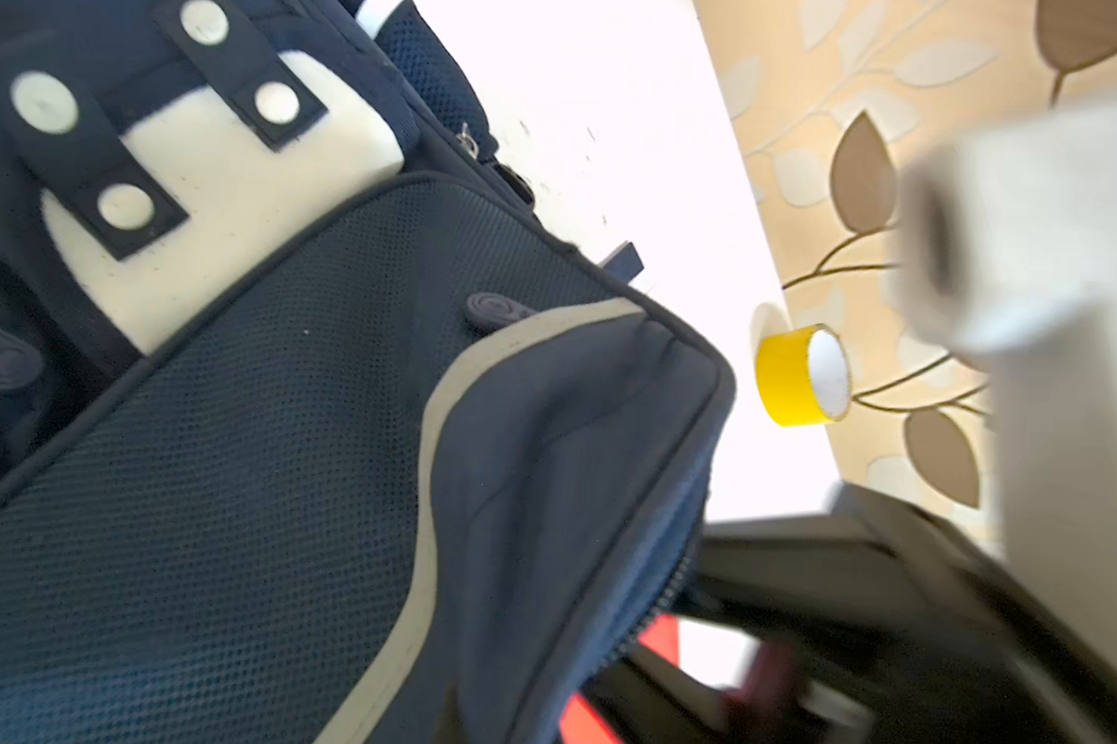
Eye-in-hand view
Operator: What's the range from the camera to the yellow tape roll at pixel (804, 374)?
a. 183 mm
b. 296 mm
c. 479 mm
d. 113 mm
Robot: c. 479 mm
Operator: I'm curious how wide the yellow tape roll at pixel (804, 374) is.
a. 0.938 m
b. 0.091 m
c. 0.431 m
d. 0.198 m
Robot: b. 0.091 m
